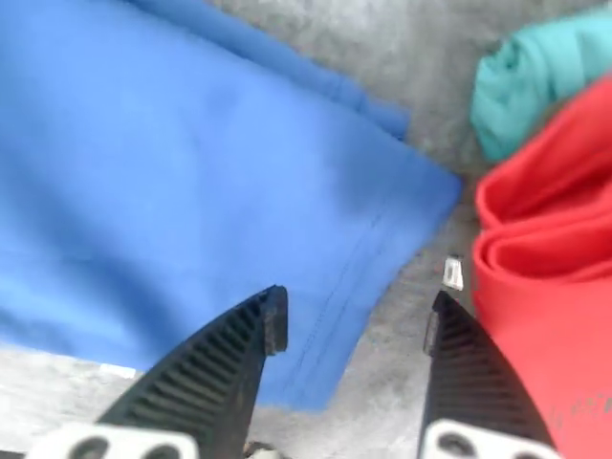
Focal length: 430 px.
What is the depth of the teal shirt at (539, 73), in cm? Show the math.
Real size ~ 2.5 cm
Edges: (509, 37), (561, 99)
Size in pixels = sqrt((561 - 509)**2 + (99 - 37)**2) = 81 px
Depth = focal length * real size / size in pixels = 430 * 2.5 / 81 = 13.3 cm
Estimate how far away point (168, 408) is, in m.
0.083
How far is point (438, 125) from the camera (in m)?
0.159
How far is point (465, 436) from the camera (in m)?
0.071
